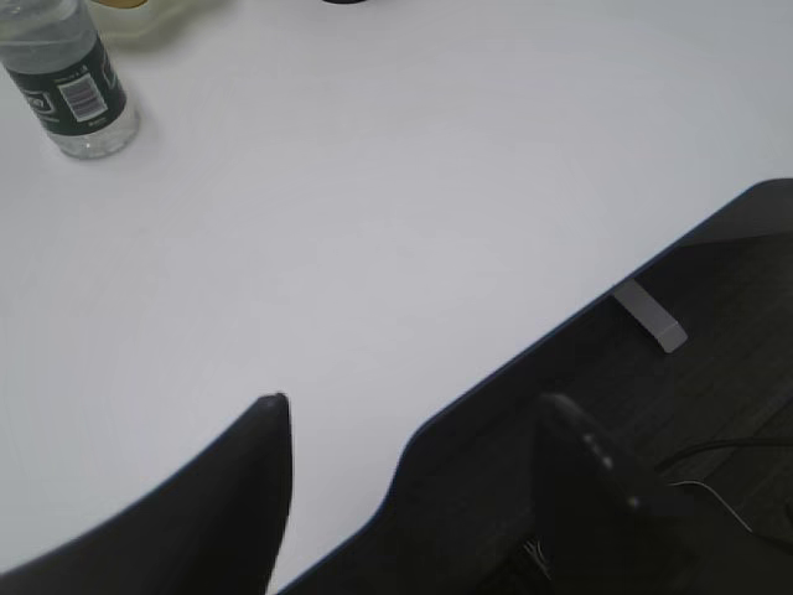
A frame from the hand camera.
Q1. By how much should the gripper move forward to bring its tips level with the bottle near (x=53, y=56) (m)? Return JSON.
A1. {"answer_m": 0.266}

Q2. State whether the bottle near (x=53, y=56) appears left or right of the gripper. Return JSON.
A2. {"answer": "left"}

